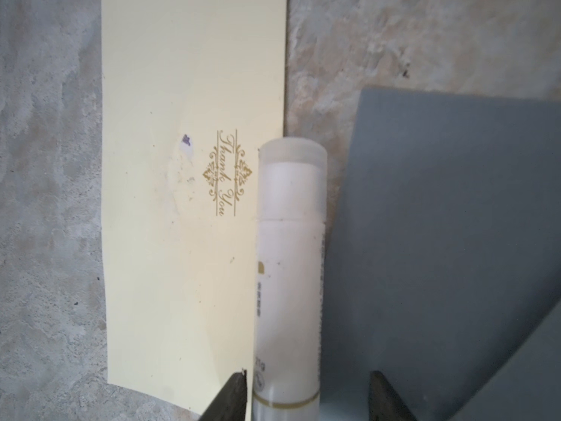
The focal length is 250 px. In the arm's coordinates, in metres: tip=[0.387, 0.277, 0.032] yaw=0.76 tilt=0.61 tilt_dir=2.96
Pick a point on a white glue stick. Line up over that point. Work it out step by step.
White glue stick: at (295, 276)
Where the gripper would land: (298, 388)
Offset right in the image ≈ 0.003 m
Offset up in the image ≈ 0.040 m
Image right, in the arm's axes = (cos(yaw), sin(yaw)) = (cos(0.76), sin(0.76)) = (0.725, 0.689)
Image up, in the arm's axes = (-sin(yaw), cos(yaw)) = (-0.689, 0.725)
Move = offset right · image right + offset up · image up = 0.003 · (0.725, 0.689) + 0.040 · (-0.689, 0.725) = (-0.025, 0.031) m
Goal = tip + move = (0.387, 0.277) + (-0.025, 0.031) = (0.362, 0.308) m
Length of the move = √((-0.025)² + 0.031²) = 0.040 m
Lined up to begin with (within 0.02 m)? 0.040 ≥ 0.02, so no
